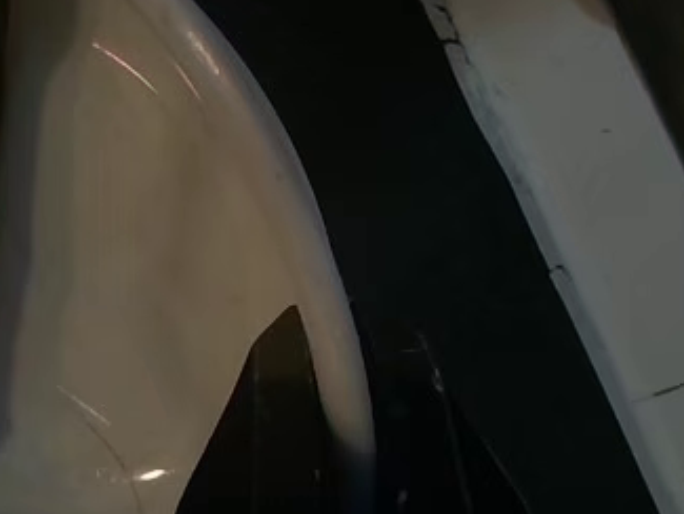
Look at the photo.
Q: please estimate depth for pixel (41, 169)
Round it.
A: 5 inches
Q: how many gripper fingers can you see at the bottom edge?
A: Two dark gripper fingers are visible at the bottom edge.
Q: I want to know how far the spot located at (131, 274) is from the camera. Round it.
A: 5 inches
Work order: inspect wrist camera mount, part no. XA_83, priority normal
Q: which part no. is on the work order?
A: XA_83
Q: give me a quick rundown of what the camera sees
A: The view is dim, with a glossy pale curved surface with a rounded rim on the left and a pale strip with dark cracks on the right. A very dark area lies between them, and dark pointed gripper fingers come up from the bottom around the rim.
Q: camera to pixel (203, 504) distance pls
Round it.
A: 3 inches
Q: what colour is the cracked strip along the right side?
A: White or pale grey
